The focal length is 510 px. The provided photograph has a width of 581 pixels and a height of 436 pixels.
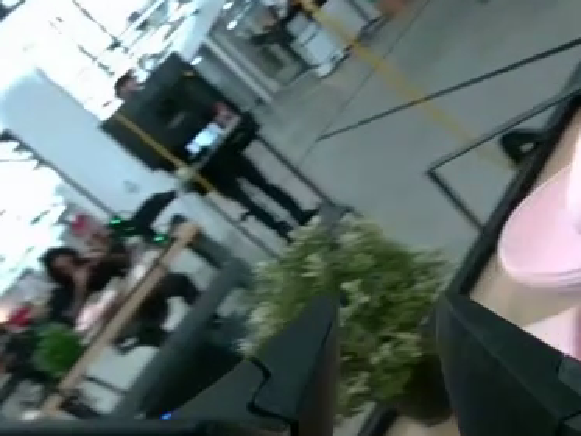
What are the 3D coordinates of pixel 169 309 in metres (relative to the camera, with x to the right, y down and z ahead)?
(-0.855, 0.650, 3.680)

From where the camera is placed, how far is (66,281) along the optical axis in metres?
3.60

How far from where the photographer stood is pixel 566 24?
8.594ft

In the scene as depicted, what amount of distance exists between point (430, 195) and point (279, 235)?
1.17m

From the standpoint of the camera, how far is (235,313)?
3022 mm

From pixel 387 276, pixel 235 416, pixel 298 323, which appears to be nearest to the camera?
pixel 235 416

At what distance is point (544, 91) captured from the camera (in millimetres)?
2349

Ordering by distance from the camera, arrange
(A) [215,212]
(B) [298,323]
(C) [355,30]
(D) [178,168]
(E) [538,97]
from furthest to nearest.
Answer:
(C) [355,30], (A) [215,212], (D) [178,168], (E) [538,97], (B) [298,323]

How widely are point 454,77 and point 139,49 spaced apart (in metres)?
2.55

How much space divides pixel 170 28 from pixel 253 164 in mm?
1903

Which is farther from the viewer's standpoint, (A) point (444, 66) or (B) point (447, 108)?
(A) point (444, 66)

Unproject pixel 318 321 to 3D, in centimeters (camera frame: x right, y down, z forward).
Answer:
(0.5, 1.8, 8.7)

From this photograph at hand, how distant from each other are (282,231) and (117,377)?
1.40 m

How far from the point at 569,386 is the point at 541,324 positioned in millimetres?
306

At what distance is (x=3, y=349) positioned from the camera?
2.79 m

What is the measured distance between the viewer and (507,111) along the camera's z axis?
2513mm

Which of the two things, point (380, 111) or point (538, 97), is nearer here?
point (538, 97)

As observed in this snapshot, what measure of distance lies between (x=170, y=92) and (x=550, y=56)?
2.00 m

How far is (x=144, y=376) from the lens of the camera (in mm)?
2502

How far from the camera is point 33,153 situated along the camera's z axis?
3.21 m

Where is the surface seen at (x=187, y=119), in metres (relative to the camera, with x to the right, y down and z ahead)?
(-0.541, -0.528, 2.756)

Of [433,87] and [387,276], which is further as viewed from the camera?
[433,87]

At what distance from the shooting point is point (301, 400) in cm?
6.4
